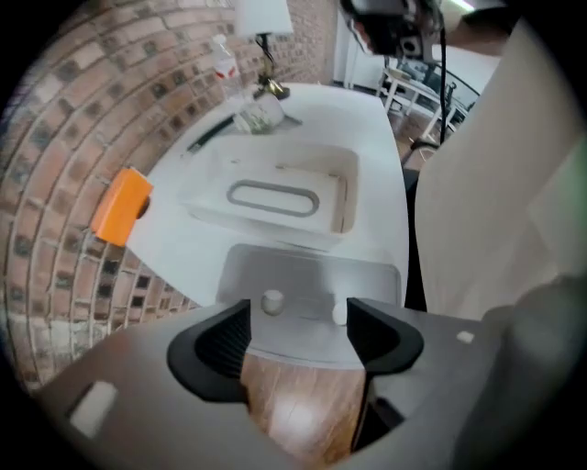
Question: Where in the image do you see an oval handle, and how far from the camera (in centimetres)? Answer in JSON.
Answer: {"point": [272, 196], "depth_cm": 19.8}

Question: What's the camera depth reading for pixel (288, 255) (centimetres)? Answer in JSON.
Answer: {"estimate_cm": 16.5}

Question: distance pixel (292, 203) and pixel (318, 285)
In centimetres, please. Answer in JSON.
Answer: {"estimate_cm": 11.5}

